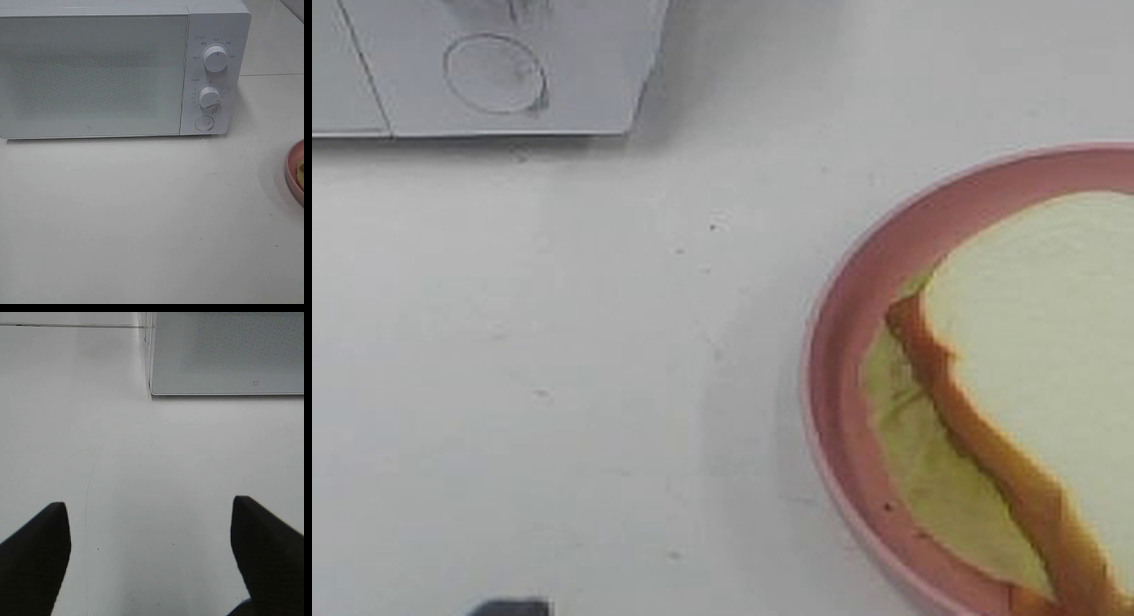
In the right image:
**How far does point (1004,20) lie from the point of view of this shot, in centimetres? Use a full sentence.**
The camera sees point (1004,20) at a depth of 59.7 centimeters.

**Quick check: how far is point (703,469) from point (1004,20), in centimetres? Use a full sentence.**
As the crow flies, point (703,469) to point (1004,20) is 26.3 centimeters.

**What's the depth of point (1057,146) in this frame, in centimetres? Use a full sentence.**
Seen from the camera, point (1057,146) lies at a depth of 48.5 centimeters.

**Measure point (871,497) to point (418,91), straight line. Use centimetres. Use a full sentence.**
The distance of point (871,497) from point (418,91) is about 24.0 centimeters.

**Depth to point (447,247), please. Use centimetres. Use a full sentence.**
By my estimate, point (447,247) is 53.5 centimeters from the camera.

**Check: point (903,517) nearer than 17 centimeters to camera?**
No.

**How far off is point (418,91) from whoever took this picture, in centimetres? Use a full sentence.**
Seen from the camera, point (418,91) lies at a depth of 53.7 centimeters.

